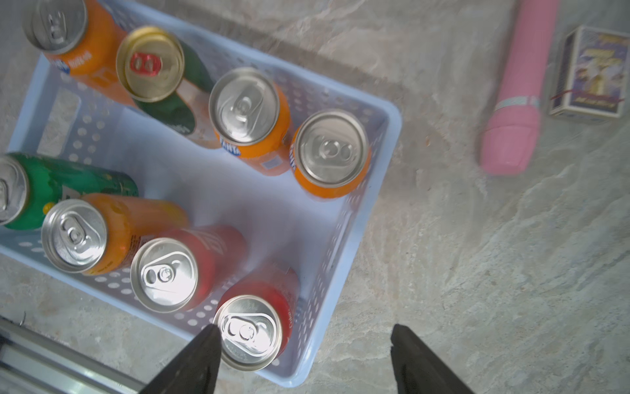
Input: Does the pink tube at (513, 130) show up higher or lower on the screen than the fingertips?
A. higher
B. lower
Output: A
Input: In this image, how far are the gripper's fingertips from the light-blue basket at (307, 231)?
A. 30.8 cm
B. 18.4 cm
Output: B
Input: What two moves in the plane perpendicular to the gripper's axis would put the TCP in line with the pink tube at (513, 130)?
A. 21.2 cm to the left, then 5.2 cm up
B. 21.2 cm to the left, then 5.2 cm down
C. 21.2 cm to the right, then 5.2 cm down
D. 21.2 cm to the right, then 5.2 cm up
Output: D
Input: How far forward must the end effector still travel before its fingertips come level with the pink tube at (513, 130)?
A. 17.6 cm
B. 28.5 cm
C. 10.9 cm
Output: A
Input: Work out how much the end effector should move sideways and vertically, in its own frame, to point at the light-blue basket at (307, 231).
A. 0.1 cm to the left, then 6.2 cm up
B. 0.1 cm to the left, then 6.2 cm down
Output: B
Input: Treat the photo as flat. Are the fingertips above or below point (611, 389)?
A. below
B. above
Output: B
